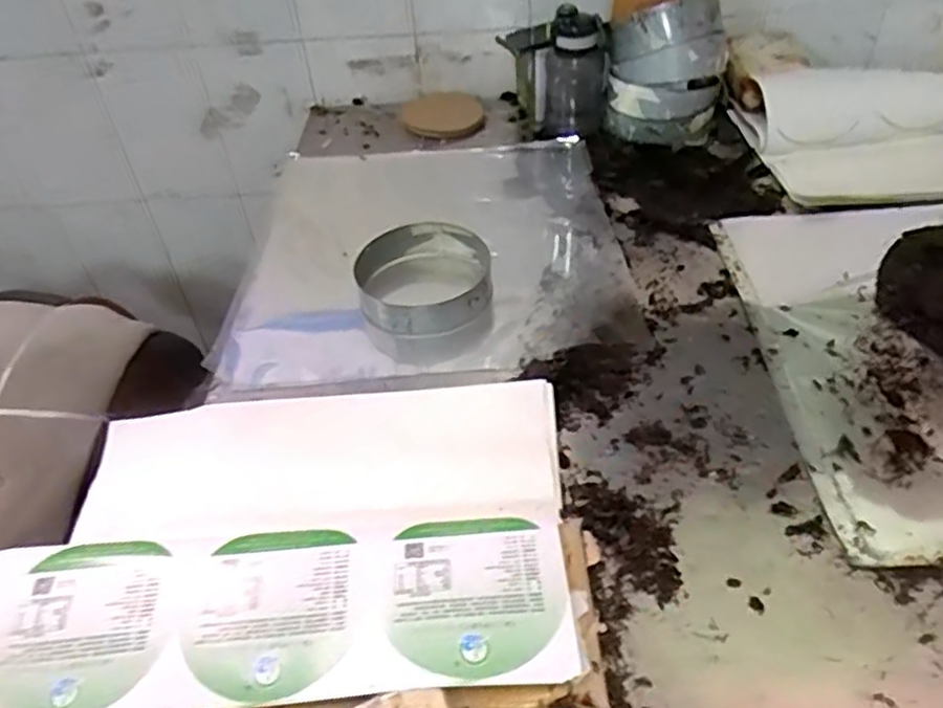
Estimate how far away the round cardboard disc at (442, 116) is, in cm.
129.7
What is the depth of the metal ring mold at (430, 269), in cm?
92.3
